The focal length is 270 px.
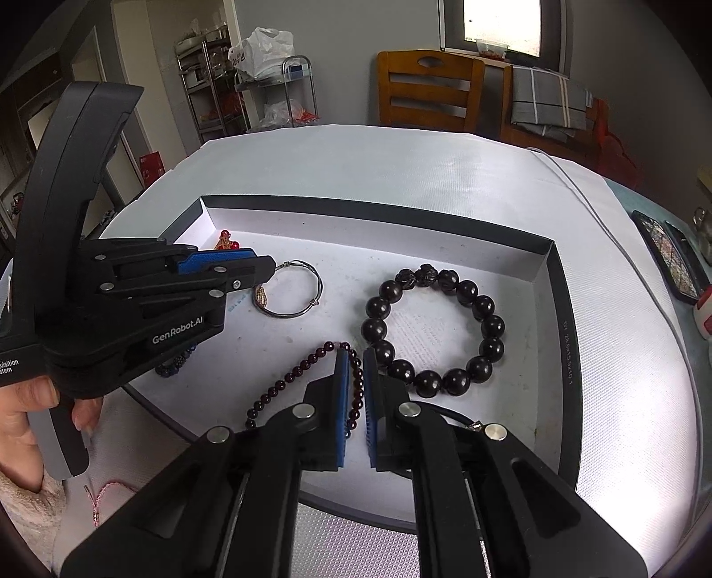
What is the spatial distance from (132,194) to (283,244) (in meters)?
3.40

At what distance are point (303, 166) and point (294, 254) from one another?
0.17 m

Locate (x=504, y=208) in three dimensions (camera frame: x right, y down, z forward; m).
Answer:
(0.151, -0.083, 0.234)

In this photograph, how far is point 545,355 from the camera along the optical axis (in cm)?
12.8

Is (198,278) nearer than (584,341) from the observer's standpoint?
Yes

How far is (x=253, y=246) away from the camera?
221 mm

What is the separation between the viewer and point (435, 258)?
191 millimetres

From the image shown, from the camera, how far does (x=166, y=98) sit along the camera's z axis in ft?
4.65

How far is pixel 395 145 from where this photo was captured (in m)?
0.34

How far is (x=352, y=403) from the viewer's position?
5.24 inches

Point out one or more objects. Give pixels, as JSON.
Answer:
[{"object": "bangle", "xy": [312, 285]}, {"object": "dark red strand", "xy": [289, 378]}]

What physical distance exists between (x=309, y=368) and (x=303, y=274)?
0.07 metres

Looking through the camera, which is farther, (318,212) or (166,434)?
(318,212)

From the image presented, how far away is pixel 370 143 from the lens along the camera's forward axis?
355 millimetres

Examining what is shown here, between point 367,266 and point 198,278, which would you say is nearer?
point 198,278

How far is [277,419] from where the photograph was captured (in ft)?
0.24

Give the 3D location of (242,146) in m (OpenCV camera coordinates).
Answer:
(-0.199, -0.262, 0.417)

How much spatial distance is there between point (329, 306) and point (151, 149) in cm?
237.8
